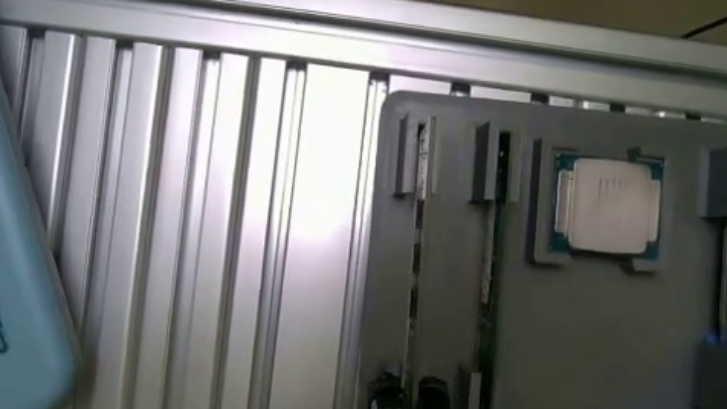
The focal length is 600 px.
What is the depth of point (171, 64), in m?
0.279
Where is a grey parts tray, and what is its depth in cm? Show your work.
Location: (575, 338)
Opposite edges: (368, 268), (715, 304)
Span in pixels = sqrt((715 - 368)^2 + (304 - 268)^2) = 349 px
Physical span: about 16.7 cm
Distance = focal length * physical span / span in pixels = 600 * 16.7 / 349 = 28.7 cm
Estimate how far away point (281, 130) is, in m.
0.285
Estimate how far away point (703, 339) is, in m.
0.284
